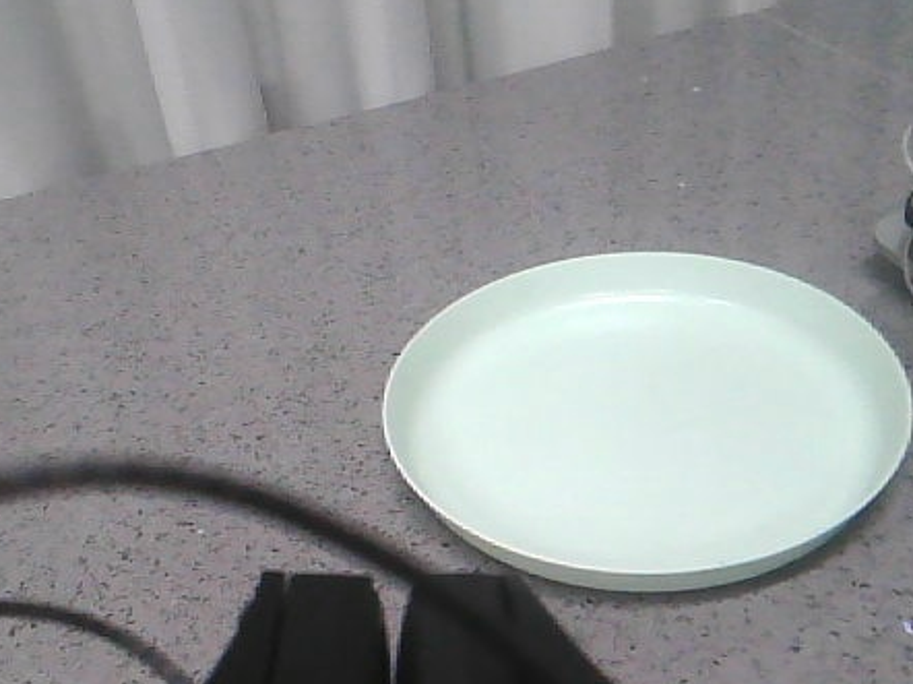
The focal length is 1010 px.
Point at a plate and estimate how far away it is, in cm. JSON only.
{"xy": [641, 422], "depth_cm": 37.6}
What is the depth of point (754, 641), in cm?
29.9
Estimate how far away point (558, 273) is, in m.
0.437
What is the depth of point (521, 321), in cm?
43.1
